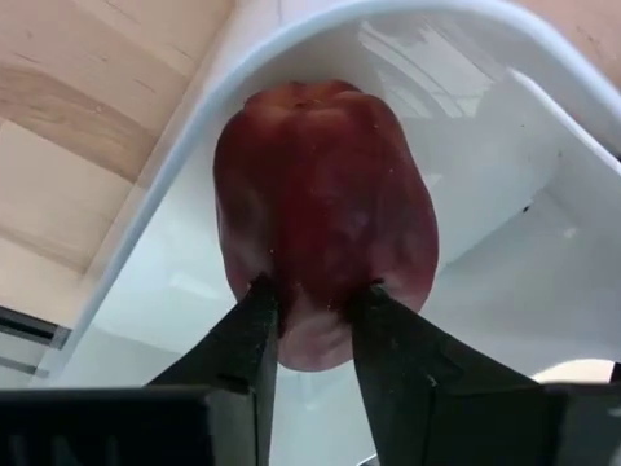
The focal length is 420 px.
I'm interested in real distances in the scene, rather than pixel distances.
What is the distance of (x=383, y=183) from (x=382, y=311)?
3.1 cm

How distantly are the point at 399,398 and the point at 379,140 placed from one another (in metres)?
0.058

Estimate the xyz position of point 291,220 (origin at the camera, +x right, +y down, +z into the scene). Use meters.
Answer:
(-0.004, -0.003, 0.095)

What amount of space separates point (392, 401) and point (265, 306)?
0.030 meters

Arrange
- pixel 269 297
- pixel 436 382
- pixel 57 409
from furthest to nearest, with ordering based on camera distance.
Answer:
pixel 269 297, pixel 436 382, pixel 57 409

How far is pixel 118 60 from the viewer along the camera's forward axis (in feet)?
0.390

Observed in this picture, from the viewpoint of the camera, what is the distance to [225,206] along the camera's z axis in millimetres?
110

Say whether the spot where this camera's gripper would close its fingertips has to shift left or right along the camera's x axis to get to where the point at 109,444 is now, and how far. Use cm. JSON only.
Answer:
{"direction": "left", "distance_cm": 2.1}

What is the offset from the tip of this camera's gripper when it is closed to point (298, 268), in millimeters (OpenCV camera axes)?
(-6, -11, -15)

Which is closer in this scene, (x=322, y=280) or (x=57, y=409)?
(x=57, y=409)

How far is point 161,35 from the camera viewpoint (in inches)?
4.61

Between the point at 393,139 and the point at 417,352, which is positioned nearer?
the point at 417,352

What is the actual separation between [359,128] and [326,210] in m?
0.022

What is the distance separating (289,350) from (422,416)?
0.043 metres

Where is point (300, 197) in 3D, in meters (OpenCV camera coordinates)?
(-0.002, -0.008, 0.094)

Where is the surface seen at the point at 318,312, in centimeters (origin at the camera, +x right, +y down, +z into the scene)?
(0.2, 1.8, 9.7)

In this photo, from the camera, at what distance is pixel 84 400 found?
34 millimetres

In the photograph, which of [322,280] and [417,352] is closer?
[417,352]

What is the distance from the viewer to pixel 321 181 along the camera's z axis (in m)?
0.094

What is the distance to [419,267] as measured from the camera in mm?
111

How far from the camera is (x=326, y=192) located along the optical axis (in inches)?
3.69

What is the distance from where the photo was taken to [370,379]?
0.090 metres

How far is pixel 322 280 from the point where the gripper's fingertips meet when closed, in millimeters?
17

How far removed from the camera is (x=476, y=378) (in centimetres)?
6.2

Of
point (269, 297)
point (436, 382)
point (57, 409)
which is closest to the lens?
point (57, 409)

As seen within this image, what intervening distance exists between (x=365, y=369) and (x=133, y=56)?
10.6 centimetres
